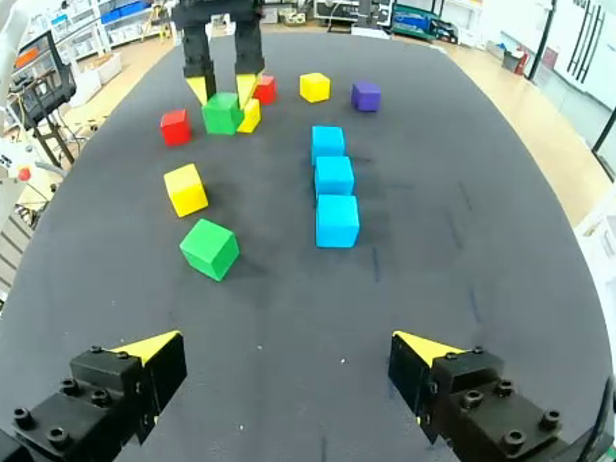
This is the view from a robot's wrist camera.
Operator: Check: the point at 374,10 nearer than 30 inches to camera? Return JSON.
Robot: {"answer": false}
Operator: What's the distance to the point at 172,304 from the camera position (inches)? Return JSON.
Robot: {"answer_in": 7.7}
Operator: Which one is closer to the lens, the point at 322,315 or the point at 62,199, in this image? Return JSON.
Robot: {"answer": "point at 322,315"}
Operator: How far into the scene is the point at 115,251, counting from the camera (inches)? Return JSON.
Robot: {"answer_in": 8.6}
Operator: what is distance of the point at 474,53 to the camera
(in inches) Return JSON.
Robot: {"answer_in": 116.9}
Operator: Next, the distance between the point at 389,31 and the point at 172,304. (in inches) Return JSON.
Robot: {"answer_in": 149.8}
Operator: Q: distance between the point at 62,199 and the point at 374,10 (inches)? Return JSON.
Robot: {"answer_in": 102.5}
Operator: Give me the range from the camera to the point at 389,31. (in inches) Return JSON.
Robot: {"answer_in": 110.4}
